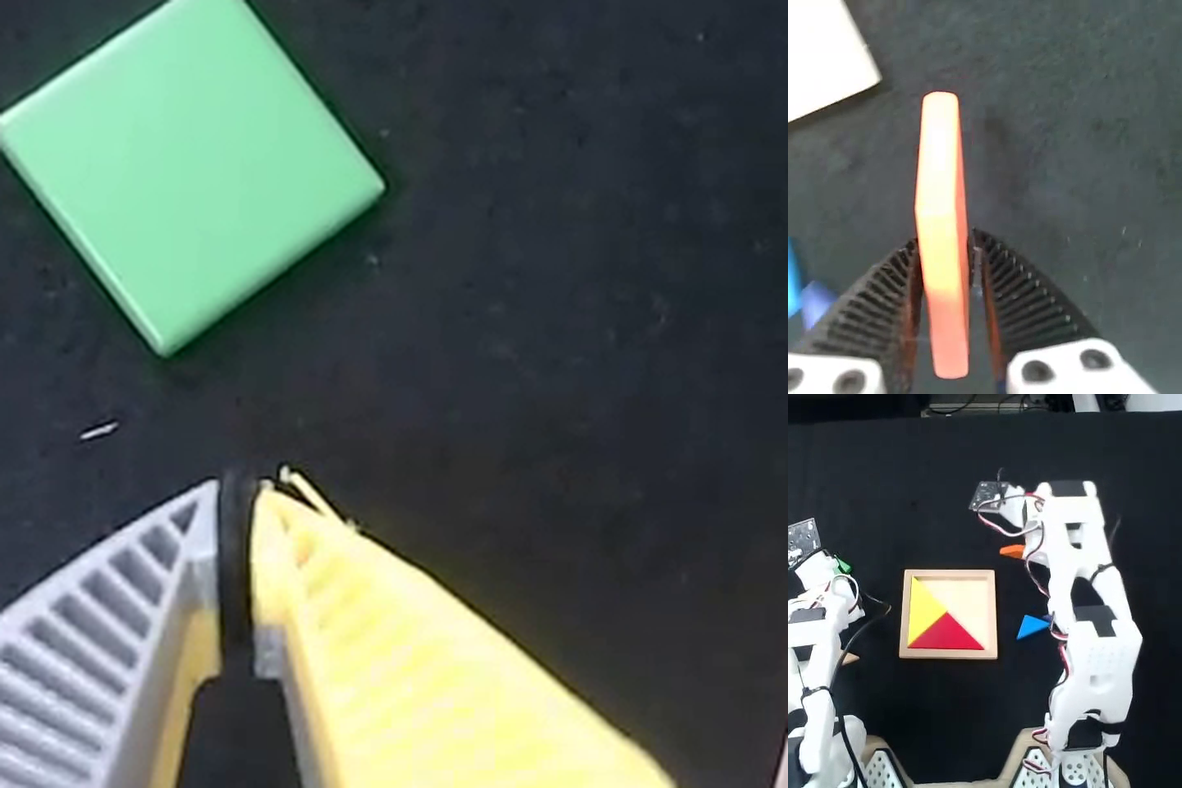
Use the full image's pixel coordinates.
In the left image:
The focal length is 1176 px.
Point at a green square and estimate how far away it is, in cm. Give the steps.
Position in the image: (184, 164)
Endpoints: (101, 43), (277, 278)
Size in the image = √((277 - 101)² + (278 - 43)²) = 294 px
Physical size ≈ 3.6 cm
Distance from the camera = focal length × physical size / size in the image = 1176 × 3.6 / 294 = 14.4 cm
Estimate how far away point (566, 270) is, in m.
0.155
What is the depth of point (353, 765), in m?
0.093
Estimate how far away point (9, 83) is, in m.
0.150
